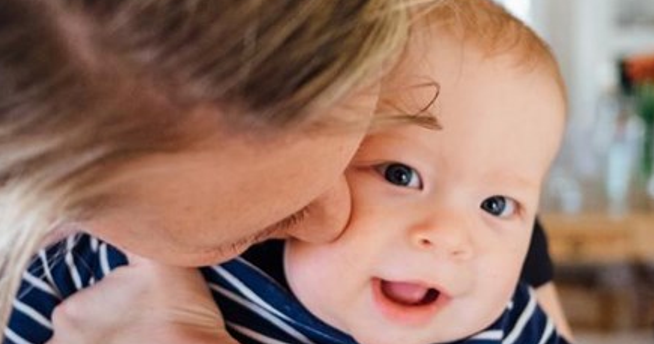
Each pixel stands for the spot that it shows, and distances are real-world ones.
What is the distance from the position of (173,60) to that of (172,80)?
0.01m

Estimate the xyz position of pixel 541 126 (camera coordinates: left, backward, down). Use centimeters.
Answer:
(-18, -78, -4)

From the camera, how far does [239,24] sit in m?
0.44

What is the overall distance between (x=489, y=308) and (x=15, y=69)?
18.1 inches

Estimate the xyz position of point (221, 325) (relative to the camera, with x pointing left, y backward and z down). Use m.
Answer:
(0.09, -0.77, 0.13)

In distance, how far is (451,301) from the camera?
742 mm

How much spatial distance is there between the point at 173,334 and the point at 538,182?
0.33m

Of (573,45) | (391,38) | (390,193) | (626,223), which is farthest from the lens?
(573,45)

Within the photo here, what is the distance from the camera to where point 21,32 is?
42cm

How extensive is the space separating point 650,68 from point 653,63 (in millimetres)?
17

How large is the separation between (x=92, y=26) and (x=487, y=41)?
0.42 meters

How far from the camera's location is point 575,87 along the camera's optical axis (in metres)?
5.37

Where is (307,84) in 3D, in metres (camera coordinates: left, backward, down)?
(0.01, -0.47, -0.04)

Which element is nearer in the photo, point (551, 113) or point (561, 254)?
point (551, 113)

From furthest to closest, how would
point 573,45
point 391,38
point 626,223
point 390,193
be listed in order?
point 573,45 → point 626,223 → point 390,193 → point 391,38

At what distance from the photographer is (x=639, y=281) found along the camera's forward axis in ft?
8.84

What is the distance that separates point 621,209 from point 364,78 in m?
2.08

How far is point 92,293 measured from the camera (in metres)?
0.78

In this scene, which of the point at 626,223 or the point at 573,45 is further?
the point at 573,45

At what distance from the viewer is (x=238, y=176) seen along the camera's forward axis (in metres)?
0.50

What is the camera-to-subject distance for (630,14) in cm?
538

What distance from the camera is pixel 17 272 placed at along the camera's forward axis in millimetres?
556

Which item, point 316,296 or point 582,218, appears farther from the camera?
point 582,218
